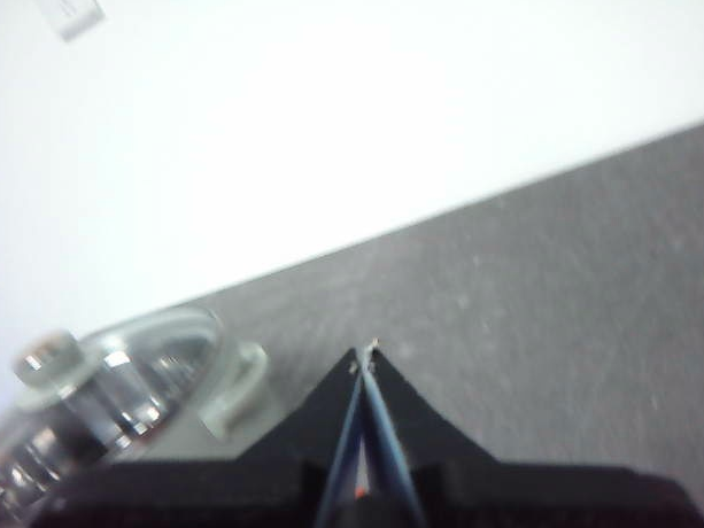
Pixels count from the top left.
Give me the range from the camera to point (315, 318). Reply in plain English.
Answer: The distance from the camera to point (315, 318) is 682 millimetres.
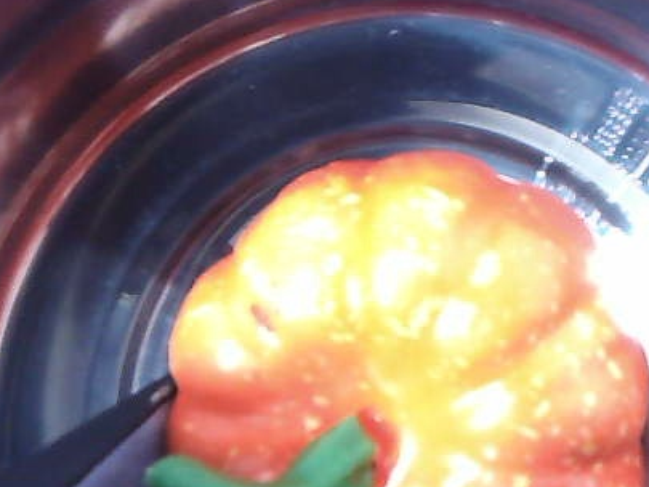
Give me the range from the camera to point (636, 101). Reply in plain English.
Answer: The distance from the camera to point (636, 101) is 150 millimetres.
